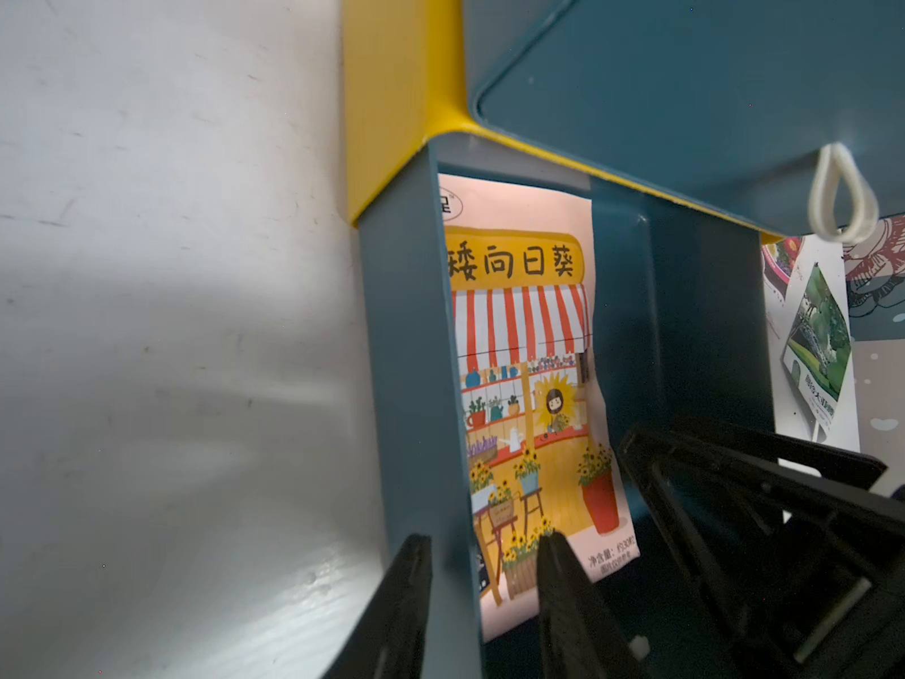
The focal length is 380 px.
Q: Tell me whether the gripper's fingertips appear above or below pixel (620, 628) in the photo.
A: The gripper's fingertips appear above pixel (620, 628) in the photo.
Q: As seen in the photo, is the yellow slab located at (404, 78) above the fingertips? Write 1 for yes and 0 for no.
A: 1.
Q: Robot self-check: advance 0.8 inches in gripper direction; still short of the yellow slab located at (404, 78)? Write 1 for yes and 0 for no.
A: 1
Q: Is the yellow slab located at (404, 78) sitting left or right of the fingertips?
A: Confirmed: left.
